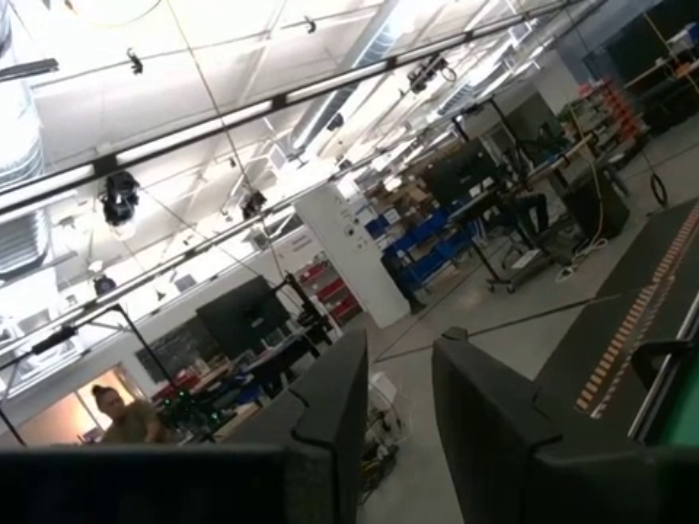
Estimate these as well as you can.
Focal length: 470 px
1. How far into the scene is the surface at <539, 438>, counting from the camera? Give it in cm.
6.0 cm.
2. If you measured from the camera, would the surface at <545, 470> or the surface at <293, 368> be closer?
The surface at <545, 470>.
3. Range to the surface at <335, 371>? Give it in cm.
8.1 cm.
4. 3 cm — is the surface at <357, 367> closer than that to the camera?
No.
5. What depth would a depth sensor at the camera report for the surface at <504, 454>? Give it in cm.
6.9 cm.
6. How far does the camera sit from the surface at <503, 390>? Give it in cm.
7.3 cm.
